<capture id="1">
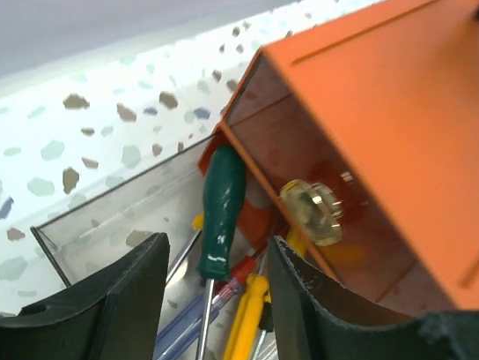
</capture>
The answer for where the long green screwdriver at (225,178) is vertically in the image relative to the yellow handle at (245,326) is up.
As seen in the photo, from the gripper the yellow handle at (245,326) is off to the right.
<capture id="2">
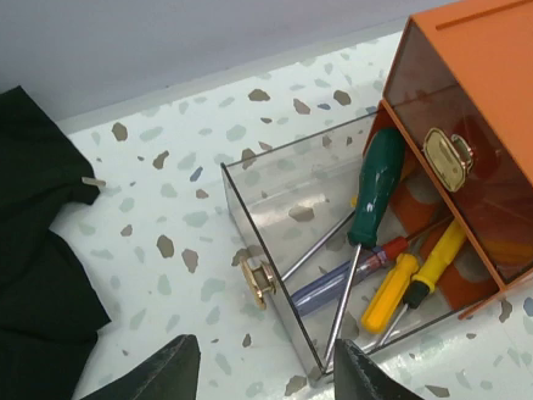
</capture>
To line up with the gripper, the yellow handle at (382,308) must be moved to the left in this image.
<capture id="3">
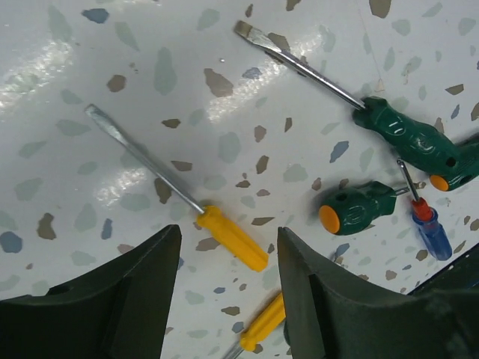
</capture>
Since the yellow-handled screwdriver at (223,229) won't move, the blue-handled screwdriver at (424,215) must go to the left in the image to meet it.
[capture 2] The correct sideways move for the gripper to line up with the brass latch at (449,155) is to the right.
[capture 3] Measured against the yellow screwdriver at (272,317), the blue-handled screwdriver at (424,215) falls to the right in the image.
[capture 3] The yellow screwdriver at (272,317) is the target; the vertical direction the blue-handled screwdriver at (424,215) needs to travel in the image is down.
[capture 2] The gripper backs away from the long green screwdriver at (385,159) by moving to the left.
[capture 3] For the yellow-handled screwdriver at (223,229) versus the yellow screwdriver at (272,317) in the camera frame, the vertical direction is up.
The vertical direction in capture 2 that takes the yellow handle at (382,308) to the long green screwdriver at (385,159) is up.
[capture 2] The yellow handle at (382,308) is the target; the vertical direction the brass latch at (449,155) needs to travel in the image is down.
